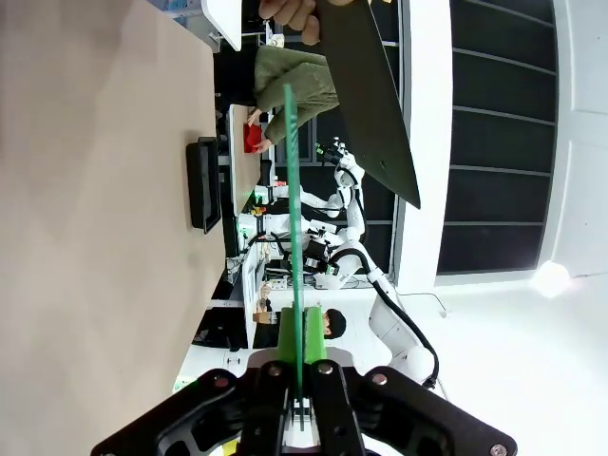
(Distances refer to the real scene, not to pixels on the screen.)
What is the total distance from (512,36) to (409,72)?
194.4 cm

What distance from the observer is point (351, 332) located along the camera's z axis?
13.966 ft

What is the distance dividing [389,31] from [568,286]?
4.936 m

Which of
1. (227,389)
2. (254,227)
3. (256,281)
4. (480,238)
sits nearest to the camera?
(227,389)

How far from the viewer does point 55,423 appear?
0.202 m

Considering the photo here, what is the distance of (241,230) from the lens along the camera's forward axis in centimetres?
191.5

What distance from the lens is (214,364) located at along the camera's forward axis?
2.755 ft

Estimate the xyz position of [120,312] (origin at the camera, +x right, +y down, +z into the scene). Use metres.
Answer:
(-0.212, 0.091, 0.352)

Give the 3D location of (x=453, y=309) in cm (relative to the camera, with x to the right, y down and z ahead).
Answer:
(219.5, 111.0, 463.3)

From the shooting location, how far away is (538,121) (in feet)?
14.351

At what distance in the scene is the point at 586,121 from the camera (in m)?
3.702

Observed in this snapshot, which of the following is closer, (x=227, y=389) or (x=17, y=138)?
(x=227, y=389)

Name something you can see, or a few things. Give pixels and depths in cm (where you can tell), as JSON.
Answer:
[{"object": "tabletop", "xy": [95, 210], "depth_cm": 30.7}, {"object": "clipboard", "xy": [370, 113]}, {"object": "tray", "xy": [204, 186]}, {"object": "PCB", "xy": [294, 228]}]

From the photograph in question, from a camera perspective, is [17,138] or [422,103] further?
[422,103]

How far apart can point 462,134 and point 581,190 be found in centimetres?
219.4

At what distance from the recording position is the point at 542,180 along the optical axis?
4.764 meters

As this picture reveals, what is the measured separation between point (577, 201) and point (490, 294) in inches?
82.44

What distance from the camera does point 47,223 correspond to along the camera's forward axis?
229mm
